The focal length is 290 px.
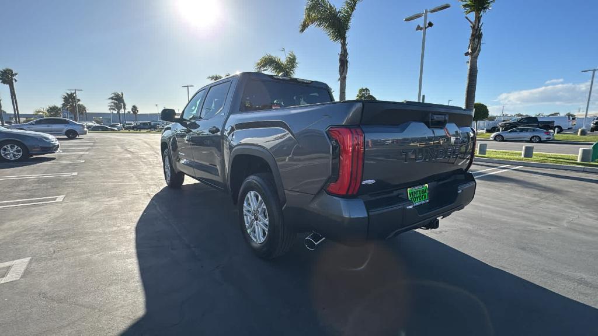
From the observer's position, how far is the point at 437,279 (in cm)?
261

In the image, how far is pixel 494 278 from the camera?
104 inches

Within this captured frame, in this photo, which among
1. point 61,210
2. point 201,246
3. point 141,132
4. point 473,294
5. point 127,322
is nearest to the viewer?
point 127,322

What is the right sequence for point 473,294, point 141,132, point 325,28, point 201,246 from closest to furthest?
point 473,294 → point 201,246 → point 325,28 → point 141,132

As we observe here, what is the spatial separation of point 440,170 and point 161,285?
2.71 m

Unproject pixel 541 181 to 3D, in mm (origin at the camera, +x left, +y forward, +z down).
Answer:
(-6013, 7070, 326)

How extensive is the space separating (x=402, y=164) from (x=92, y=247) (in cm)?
339

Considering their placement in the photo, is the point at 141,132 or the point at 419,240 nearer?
the point at 419,240

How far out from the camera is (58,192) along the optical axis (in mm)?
5535

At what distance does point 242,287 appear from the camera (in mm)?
2459

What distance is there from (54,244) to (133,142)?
18534 mm

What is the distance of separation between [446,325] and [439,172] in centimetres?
129

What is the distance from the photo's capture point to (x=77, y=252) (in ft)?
10.0

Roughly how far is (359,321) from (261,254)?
1166 millimetres

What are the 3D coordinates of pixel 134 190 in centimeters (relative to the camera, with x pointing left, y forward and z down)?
(337, 584, 46)

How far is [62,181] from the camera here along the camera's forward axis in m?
6.57

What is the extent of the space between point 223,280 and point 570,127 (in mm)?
50722

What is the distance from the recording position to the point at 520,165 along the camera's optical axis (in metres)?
9.63

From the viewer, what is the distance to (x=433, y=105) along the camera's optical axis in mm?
2482

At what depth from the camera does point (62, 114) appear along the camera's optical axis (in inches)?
2965

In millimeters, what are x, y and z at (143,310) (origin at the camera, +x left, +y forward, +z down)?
(1164, 2143, 1072)

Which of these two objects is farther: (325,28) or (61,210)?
(325,28)

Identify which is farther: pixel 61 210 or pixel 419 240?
pixel 61 210
